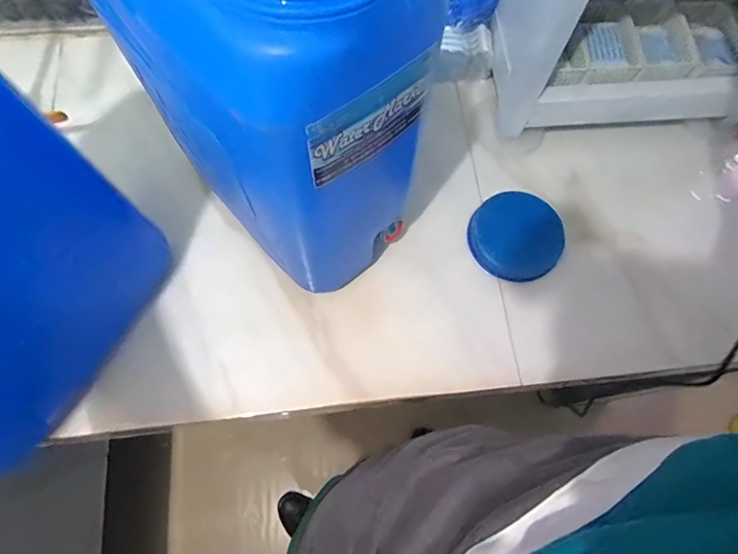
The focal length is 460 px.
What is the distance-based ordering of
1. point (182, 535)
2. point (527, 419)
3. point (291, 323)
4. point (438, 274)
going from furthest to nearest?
point (182, 535) → point (527, 419) → point (438, 274) → point (291, 323)

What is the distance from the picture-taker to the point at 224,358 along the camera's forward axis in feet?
1.849

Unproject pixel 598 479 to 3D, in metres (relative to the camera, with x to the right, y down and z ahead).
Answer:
(0.145, 0.127, 0.292)

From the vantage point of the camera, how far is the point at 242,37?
0.247m

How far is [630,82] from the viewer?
61.0 cm

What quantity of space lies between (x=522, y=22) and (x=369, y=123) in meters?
0.404

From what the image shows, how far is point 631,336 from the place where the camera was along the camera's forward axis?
2.038ft

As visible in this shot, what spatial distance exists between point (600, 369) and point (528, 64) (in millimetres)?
404

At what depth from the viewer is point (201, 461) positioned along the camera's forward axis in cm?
145.5

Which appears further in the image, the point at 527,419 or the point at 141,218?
the point at 527,419

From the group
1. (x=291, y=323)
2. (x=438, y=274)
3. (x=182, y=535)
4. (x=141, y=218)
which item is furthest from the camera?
(x=182, y=535)

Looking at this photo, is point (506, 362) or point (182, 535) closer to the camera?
point (506, 362)

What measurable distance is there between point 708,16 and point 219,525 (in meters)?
1.676

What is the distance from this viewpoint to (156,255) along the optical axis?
54.8cm

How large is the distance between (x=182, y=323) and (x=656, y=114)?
2.278ft

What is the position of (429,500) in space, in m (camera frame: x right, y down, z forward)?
(0.047, 0.173, 0.360)

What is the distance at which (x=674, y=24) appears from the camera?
630 mm

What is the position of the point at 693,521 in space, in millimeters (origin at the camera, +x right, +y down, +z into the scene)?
(155, 117, 222)

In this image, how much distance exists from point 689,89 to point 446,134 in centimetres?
31.8

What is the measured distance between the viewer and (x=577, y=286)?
635 millimetres

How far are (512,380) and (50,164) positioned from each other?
20.53 inches

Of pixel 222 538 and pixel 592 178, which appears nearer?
pixel 592 178

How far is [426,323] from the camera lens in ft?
2.031
